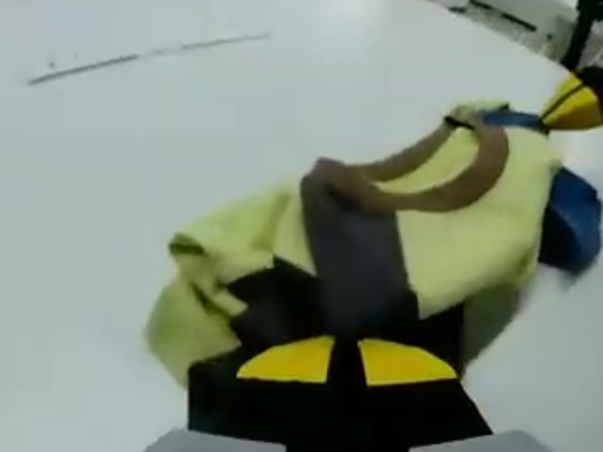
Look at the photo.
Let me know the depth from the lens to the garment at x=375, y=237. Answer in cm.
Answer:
16.6 cm
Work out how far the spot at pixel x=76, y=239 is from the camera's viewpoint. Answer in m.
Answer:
0.204 m
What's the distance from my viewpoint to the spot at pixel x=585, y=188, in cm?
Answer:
23.8 cm
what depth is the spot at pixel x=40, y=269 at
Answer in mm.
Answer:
185 mm
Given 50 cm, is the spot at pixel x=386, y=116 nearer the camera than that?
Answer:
yep
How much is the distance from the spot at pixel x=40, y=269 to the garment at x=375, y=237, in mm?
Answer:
176 mm
